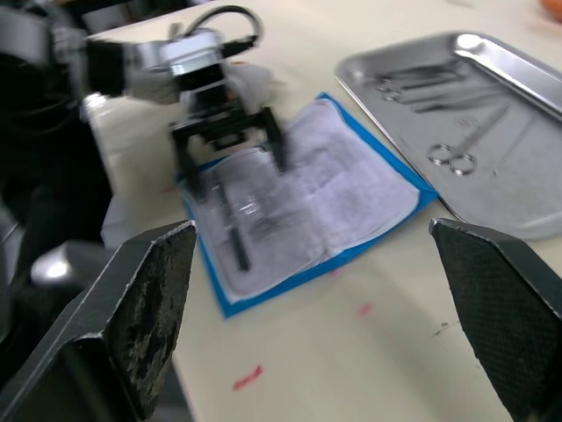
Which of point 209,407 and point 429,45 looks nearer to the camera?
point 209,407

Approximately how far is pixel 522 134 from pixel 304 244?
0.844 ft

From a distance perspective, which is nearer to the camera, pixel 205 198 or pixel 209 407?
pixel 209 407

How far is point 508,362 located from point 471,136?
332mm

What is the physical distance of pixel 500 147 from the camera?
13.13 inches

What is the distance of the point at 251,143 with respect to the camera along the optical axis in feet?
1.198

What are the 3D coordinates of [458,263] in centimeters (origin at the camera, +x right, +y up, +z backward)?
(4.4, -1.4, -8.6)

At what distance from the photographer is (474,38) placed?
44.8cm

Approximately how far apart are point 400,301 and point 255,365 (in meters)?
0.107

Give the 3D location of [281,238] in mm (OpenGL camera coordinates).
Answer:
(0, -25, -274)

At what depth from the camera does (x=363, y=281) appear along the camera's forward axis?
0.251 m

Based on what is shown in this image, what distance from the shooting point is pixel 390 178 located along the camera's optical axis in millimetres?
302

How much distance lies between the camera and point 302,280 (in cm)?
25.6

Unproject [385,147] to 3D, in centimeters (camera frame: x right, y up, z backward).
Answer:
(10.1, 5.8, -33.3)

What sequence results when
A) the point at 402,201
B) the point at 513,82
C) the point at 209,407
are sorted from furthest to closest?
1. the point at 513,82
2. the point at 402,201
3. the point at 209,407

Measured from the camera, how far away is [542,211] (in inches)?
10.84

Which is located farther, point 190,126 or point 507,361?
point 190,126

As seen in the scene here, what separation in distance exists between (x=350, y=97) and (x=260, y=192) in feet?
0.599

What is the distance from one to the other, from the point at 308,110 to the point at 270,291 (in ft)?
0.698

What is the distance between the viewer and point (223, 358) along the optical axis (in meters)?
0.225

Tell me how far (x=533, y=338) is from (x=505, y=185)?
283 mm

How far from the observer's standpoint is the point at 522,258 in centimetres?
6.8

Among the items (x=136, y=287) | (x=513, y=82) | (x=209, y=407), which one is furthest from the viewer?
(x=513, y=82)
